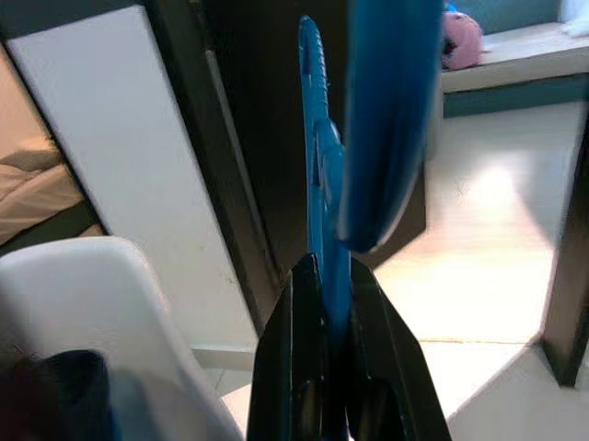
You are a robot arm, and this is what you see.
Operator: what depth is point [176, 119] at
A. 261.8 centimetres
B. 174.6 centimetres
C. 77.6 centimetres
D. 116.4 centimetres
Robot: C
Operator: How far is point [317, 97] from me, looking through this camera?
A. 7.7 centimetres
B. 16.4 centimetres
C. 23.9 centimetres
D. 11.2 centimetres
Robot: D
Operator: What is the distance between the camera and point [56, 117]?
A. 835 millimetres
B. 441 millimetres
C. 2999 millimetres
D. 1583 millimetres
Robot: A
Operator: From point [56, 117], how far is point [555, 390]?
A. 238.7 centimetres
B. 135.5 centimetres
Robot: B
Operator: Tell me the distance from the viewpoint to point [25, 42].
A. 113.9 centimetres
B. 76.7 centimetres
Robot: B
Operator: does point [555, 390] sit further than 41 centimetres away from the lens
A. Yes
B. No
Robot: A
